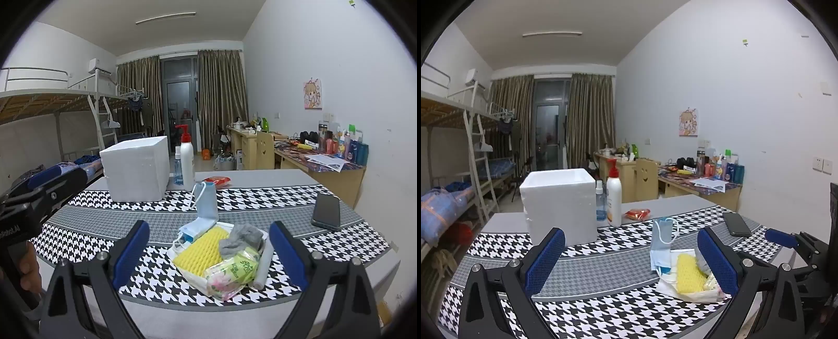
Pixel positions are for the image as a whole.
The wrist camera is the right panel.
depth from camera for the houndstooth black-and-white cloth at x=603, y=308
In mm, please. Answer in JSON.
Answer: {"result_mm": 197}
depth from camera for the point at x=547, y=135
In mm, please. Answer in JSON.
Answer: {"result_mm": 3437}
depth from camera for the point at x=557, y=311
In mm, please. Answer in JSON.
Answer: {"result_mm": 173}
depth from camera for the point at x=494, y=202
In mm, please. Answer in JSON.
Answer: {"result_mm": 1527}
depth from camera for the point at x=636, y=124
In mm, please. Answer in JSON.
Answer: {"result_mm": 2826}
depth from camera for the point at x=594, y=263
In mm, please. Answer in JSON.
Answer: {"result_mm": 306}
